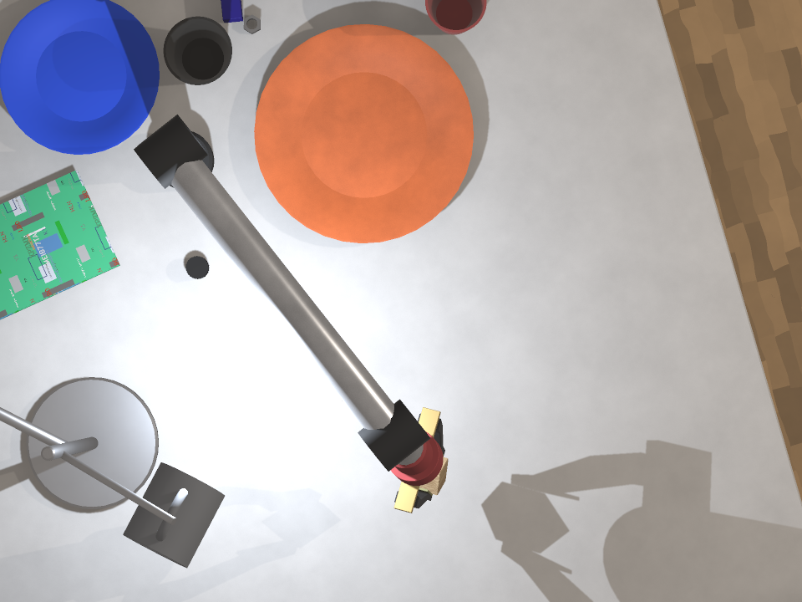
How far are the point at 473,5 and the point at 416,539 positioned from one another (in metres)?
0.63

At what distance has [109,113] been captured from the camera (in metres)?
3.33

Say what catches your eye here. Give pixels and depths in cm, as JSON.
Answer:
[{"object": "plate", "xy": [79, 75], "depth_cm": 332.8}, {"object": "cup", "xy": [197, 50], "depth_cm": 332.8}]

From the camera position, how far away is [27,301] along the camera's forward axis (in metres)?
3.32

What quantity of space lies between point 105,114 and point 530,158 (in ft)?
1.64

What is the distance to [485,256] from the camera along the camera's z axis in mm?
3326

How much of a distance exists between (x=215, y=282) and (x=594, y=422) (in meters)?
0.47

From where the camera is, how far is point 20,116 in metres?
3.31

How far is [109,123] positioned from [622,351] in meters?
0.66

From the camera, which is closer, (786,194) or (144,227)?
(144,227)

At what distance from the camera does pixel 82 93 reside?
10.916 feet

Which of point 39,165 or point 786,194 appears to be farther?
point 786,194

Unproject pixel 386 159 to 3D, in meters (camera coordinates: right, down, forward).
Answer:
(-0.017, -0.166, 3.325)

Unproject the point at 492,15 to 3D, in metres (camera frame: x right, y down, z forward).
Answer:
(0.108, -0.335, 3.333)

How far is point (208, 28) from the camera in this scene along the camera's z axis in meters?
3.28

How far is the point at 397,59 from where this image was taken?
3.32 metres

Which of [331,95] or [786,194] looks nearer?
[331,95]

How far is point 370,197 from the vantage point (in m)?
3.32
